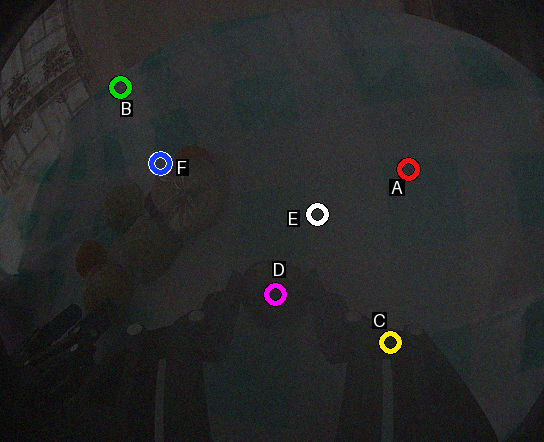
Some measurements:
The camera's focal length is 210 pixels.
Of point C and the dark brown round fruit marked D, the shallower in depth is point C.
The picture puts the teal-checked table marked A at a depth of 116 mm.
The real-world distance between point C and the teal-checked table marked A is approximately 107 mm.
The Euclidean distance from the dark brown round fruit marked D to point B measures 288 mm.
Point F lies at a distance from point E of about 186 mm.
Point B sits 164 mm from the camera.
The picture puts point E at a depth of 145 mm.
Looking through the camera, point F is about 210 mm away.
